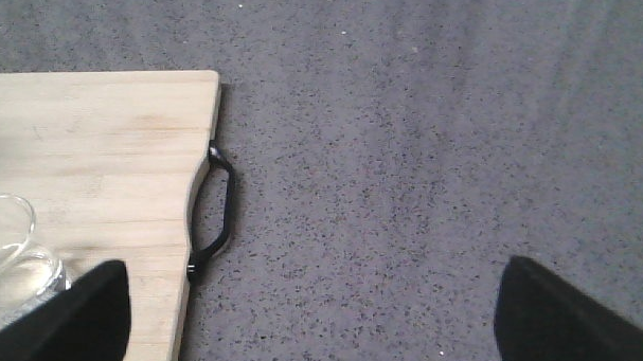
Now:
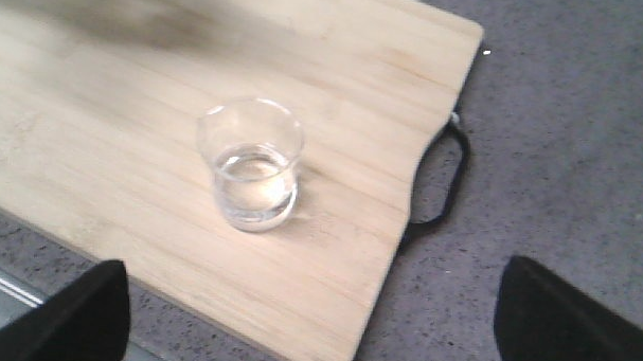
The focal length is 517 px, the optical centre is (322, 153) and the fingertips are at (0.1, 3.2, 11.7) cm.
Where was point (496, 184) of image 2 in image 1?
[267, 190]
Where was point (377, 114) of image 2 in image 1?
[139, 175]
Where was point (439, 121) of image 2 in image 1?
[197, 158]
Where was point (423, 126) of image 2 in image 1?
[184, 168]
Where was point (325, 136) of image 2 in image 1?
[92, 213]
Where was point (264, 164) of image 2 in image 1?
[29, 262]
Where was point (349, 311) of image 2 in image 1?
[149, 354]
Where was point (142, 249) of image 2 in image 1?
out of view
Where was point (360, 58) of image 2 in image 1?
[111, 135]
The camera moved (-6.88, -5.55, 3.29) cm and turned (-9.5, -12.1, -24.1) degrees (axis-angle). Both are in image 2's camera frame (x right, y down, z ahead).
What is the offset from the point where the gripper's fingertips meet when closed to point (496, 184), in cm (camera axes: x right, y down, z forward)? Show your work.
In image 1: (267, 190)
Lens distortion: small
Corrected for the turn = (267, 190) rotated by (9.5, 12.1, 24.1) degrees = (381, 103)
Disparity in x = 381 − 496 = -115 px
Pixels from centre = 381 − 322 = 59 px
Depth = (focal length × move right − pixels from centre × move ahead) / disparity = (517 × (-6.88) − 59 × 3.29) / (-115) = (-3556.96 − 194.11) / (-115) = -3751.07 / (-115) = 32.6 cm
Right of the camera = (x − centre x) × depth / focal length = (496 − 322) × 32.6 / 517 = 11.0 cm
Down from the camera = (y − centre y) × depth / focal length = (184 − 153) × 32.6 / 517 = 2.0 cm
Offset = (right, down, depth) − fingertips = (11.0, 2.0, 32.6) − (0.1, 3.2, 11.7) = (10.9, -1.2, 20.9) cm
Between the fingers? no
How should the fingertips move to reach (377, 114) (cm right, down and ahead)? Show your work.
In image 1: (139, 175)
Lens distortion: small
Corrected for the turn = (139, 175) rotated by (9.5, 12.1, 24.1) degrees = (274, 40)
Disparity in x = 274 − 377 = -103 px
Pixels from centre = 274 − 322 = -48 px
Depth = (focal length × move right − pixels from centre × move ahead) / disparity = (517 × (-6.88) − (-48) × 3.29) / (-103) = (-3556.96 − (-157.92)) / (-103) = -3399.04 / (-103) = 33.0 cm
Right of the camera = (x − centre x) × depth / focal length = (377 − 322) × 33.0 / 517 = 3.5 cm
Down from the camera = (y − centre y) × depth / focal length = (114 − 153) × 33.0 / 517 = -2.5 cm
Offset = (right, down, depth) − fingertips = (3.5, -2.5, 33.0) − (0.1, 3.2, 11.7) = (3.4, -5.7, 21.3) cm
Between the fingers? no
